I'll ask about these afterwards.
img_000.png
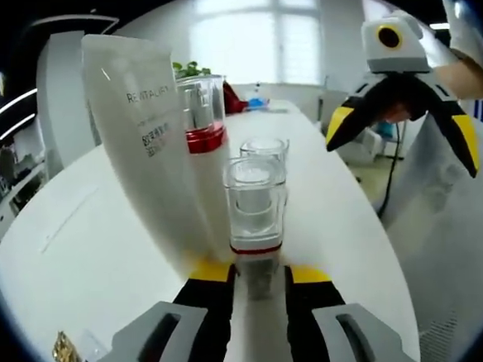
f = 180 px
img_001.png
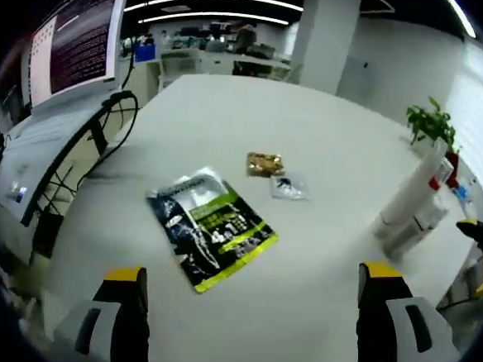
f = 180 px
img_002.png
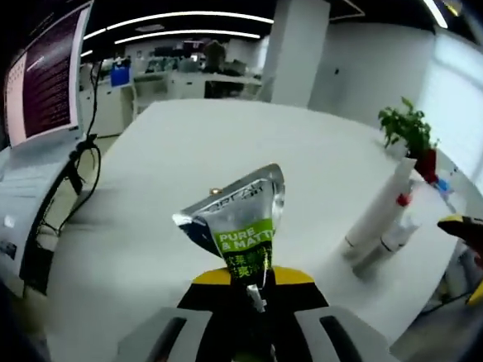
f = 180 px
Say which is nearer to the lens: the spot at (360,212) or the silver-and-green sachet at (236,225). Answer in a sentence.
Of the silver-and-green sachet at (236,225) and the spot at (360,212), the one nearer the lens is the silver-and-green sachet at (236,225).
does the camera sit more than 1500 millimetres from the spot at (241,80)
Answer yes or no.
yes
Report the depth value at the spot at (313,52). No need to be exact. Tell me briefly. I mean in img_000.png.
The depth of the spot at (313,52) is 1672 millimetres.
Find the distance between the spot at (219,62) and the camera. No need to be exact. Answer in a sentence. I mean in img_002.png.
Along the camera's viewing axis, the spot at (219,62) is 3370 millimetres out.
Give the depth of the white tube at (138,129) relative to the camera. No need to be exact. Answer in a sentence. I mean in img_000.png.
Seen from the camera, the white tube at (138,129) lies at a depth of 53 millimetres.
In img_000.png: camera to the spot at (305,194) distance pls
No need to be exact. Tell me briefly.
The spot at (305,194) is at a depth of 257 millimetres.
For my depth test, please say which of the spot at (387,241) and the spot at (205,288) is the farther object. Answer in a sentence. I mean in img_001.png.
Comparing how far the spot at (387,241) and the spot at (205,288) are from the camera, the farther is the spot at (387,241).
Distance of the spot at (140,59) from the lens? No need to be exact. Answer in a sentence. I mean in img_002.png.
The distance from the camera to the spot at (140,59) is 3641 millimetres.
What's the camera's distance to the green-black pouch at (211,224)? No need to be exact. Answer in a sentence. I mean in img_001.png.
The image puts the green-black pouch at (211,224) at a depth of 213 millimetres.
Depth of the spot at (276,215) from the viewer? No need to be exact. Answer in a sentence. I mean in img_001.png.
In camera coordinates, the spot at (276,215) has a depth of 237 millimetres.
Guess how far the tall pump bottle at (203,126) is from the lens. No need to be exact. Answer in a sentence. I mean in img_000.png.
The distance from the camera to the tall pump bottle at (203,126) is 111 millimetres.
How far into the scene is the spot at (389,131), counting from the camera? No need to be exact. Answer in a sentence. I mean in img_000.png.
In camera coordinates, the spot at (389,131) has a depth of 1799 millimetres.
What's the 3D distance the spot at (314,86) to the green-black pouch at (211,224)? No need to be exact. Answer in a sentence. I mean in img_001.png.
The spot at (314,86) and the green-black pouch at (211,224) are 3049 millimetres apart.
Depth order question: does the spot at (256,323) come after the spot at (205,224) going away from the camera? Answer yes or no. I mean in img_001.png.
no
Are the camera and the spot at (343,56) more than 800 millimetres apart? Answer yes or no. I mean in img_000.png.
yes
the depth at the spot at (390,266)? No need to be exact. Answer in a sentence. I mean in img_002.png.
The camera sees the spot at (390,266) at a depth of 216 millimetres.
